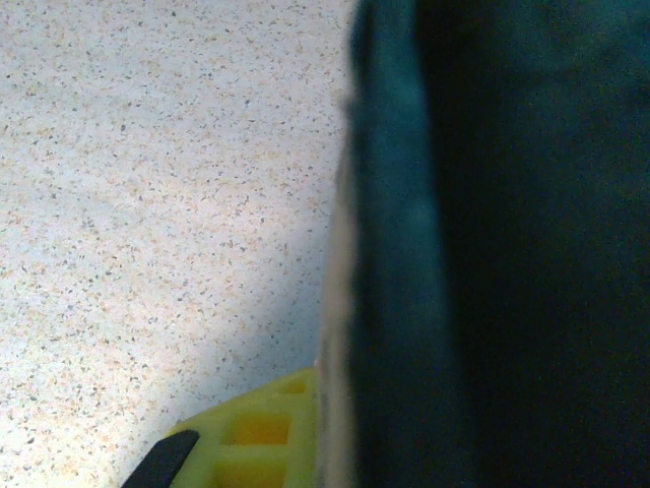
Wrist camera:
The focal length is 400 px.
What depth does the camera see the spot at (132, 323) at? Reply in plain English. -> The z-distance from the camera to the spot at (132, 323) is 271 mm.
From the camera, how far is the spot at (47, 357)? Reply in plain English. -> The distance from the camera to the spot at (47, 357) is 261 mm.
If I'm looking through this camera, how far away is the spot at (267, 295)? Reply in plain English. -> The spot at (267, 295) sits 285 mm from the camera.
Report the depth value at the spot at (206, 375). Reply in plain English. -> The distance between the lens and the spot at (206, 375) is 271 mm.
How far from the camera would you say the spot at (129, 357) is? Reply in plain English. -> The estimated depth of the spot at (129, 357) from the camera is 267 mm.
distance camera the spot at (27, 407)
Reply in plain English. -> Seen from the camera, the spot at (27, 407) lies at a depth of 254 mm.
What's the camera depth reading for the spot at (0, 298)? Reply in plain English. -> The camera's distance to the spot at (0, 298) comes out to 264 mm.
